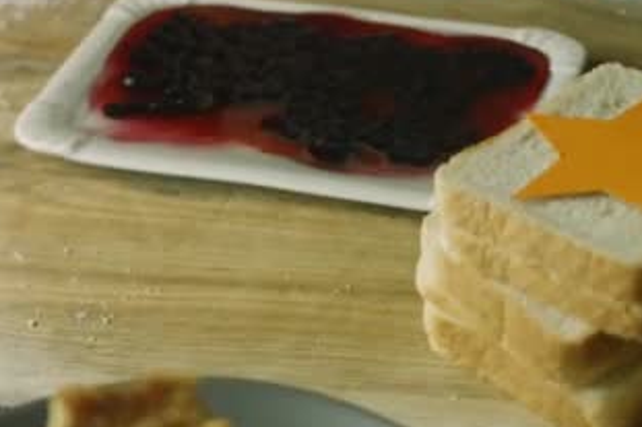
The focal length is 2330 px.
The yellow cheese star is at a depth of 71.5 centimetres.
The white rectangular plate has a depth from the camera of 81.3 centimetres.
The z-distance from the camera to the toast slice at (618, 225) is 69.0 centimetres.
